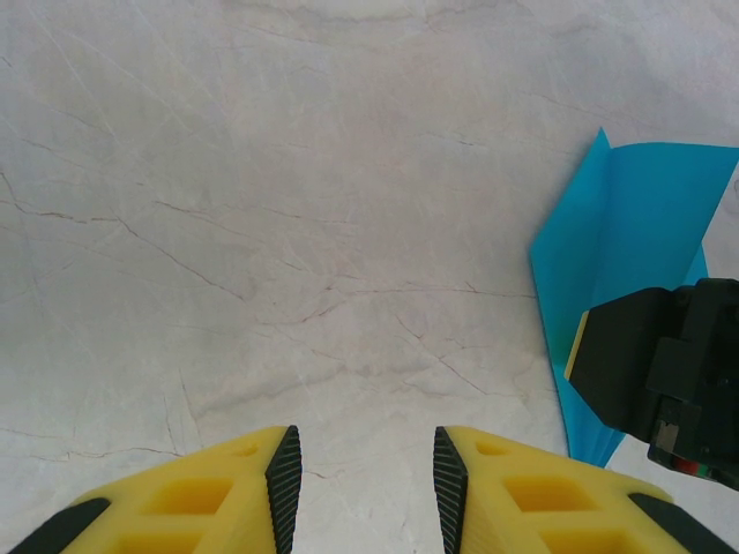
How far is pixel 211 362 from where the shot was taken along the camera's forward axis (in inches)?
7.39

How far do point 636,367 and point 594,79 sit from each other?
19.4 centimetres

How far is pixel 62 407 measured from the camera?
169mm

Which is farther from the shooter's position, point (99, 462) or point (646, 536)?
point (99, 462)

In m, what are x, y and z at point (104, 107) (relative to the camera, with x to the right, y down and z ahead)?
(-0.109, -0.072, 0.190)

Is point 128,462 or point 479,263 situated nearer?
point 128,462

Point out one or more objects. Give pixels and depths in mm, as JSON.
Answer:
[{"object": "paper plane", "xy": [629, 231], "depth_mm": 247}]

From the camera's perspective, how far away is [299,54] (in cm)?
22.2

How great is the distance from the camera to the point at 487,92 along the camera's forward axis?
0.834ft

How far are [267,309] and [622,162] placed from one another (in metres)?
0.220

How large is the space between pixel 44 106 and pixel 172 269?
83 mm

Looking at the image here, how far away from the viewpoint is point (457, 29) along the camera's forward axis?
0.255 m

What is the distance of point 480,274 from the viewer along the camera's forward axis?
23.4 cm

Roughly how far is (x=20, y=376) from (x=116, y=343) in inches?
1.32

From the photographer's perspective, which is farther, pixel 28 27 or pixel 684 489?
pixel 684 489

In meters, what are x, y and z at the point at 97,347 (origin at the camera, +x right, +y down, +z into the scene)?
(-0.103, 0.027, 0.175)

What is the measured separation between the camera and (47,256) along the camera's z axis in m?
0.175

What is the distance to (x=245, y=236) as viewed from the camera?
7.87 inches
